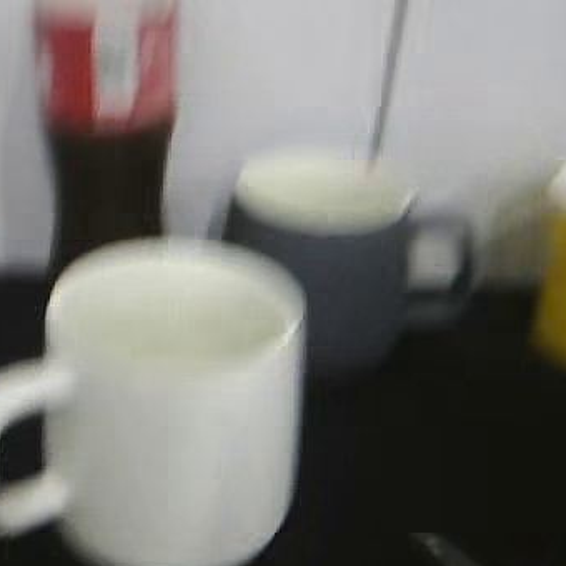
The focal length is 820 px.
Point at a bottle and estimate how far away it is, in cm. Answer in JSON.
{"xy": [107, 50], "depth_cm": 31.4}
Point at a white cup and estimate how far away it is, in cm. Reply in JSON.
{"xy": [165, 383], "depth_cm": 21.2}
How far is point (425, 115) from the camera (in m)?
0.395
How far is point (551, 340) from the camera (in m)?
0.380
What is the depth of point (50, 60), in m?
0.320
